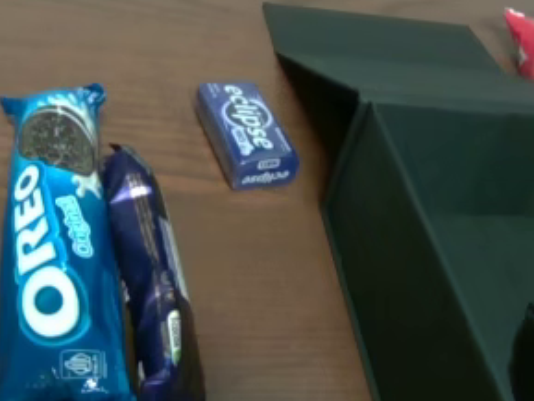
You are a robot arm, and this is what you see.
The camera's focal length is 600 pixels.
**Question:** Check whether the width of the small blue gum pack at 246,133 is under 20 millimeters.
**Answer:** nope

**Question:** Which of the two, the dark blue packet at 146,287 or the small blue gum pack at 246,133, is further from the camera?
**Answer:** The small blue gum pack sits farther back.

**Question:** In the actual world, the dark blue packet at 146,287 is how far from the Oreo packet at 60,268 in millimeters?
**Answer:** That's roughly 38 millimeters.

